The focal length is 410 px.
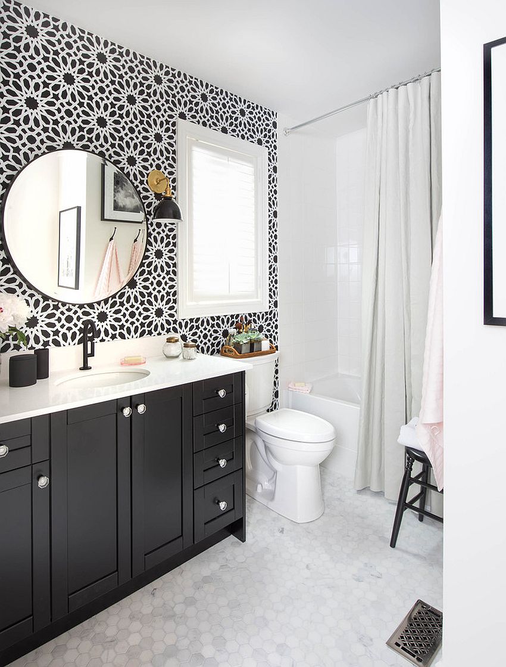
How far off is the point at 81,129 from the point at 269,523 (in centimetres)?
233

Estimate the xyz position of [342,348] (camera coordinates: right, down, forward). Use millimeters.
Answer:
(825, 137, 3748)

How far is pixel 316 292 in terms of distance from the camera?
348 cm

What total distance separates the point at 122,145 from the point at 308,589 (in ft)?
7.75

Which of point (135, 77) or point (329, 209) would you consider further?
point (329, 209)

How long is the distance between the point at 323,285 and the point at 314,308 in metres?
0.24

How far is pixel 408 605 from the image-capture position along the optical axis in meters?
1.72

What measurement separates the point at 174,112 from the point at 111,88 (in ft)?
1.28

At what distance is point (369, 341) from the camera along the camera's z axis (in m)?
2.61

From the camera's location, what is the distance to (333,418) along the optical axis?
296 centimetres

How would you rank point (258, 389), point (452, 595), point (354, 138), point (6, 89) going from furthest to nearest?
point (354, 138), point (258, 389), point (6, 89), point (452, 595)

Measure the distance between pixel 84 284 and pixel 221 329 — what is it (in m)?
0.96

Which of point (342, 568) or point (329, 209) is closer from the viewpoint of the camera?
point (342, 568)

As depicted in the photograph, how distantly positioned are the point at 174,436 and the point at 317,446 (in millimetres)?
874

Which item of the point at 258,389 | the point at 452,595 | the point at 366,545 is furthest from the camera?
the point at 258,389

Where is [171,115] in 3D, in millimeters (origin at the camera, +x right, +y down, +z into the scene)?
(-472, -1265, 2361)

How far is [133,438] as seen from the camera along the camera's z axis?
169 centimetres

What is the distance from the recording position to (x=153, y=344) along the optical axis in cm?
235

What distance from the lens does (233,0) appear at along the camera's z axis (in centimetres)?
182

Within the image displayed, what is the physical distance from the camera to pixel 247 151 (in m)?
2.79

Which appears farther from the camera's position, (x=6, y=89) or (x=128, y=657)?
(x=6, y=89)

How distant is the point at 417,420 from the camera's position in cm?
215

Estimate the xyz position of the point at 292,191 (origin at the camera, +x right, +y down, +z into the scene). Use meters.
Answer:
(0.31, -1.11, 3.19)
